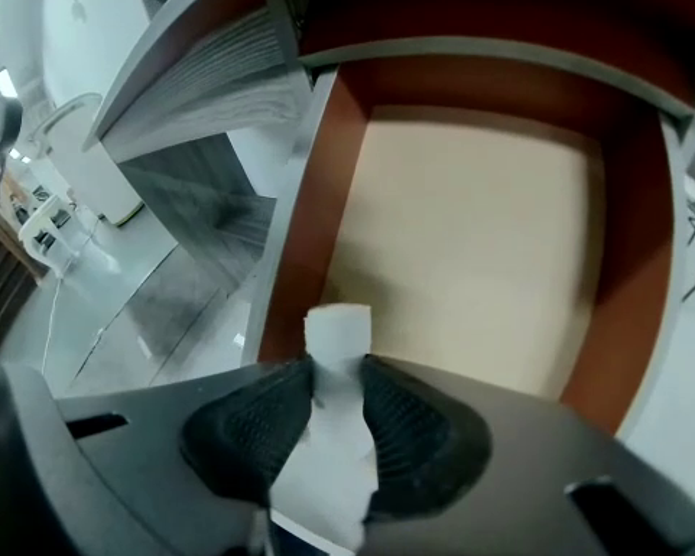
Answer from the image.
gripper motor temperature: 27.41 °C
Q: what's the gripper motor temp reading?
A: 27.41 °C
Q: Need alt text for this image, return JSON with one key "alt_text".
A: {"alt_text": "Wrist camera view of a gripper holding a white object near an open, empty drawer with reddish-brown sides"}
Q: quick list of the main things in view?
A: gripper, white object, open drawer, grey wood-grain furniture, white chair, tiled floor
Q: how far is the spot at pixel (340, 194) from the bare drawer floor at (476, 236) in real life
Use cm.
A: approx. 8.6 centimeters
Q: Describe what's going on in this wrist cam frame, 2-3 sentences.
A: A dark gripper holds a white object between its two black ribbed finger pads, over or beside an open drawer. The drawer has reddish-brown inner sides and a bare beige bottom. On the left there's grey wood-grain furniture, a shiny tiled floor and a white chair in the background.
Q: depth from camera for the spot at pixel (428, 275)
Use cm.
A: approx. 12.7 centimeters
